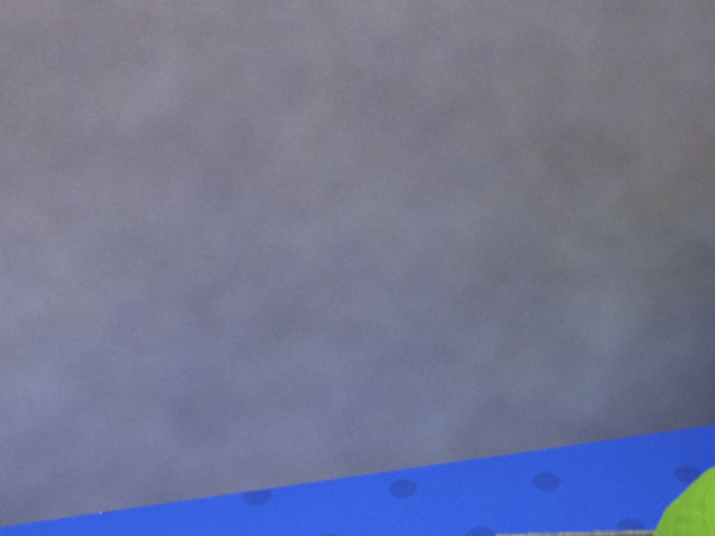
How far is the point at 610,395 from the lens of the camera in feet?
1.325

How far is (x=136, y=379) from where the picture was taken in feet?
1.233

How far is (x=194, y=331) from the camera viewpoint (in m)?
0.370

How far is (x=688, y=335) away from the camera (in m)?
0.396

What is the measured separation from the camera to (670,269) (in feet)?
1.251

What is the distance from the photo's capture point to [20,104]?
32.7 cm

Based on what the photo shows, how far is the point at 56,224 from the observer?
346 millimetres
